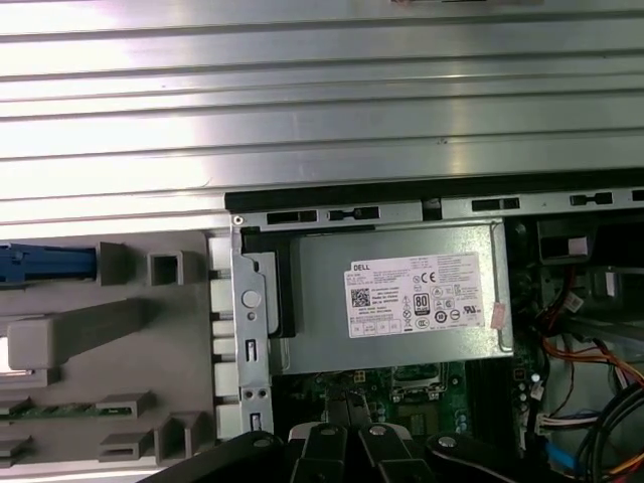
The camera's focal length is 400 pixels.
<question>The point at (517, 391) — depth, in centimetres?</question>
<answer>35.7 cm</answer>
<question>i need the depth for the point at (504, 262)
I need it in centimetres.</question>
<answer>22.5 cm</answer>
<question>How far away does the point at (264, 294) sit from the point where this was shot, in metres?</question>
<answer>0.207 m</answer>
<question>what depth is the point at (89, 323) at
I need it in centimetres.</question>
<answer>27.8 cm</answer>
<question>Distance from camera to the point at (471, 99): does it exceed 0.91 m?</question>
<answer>Nope</answer>
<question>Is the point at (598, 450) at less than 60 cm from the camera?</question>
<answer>Yep</answer>
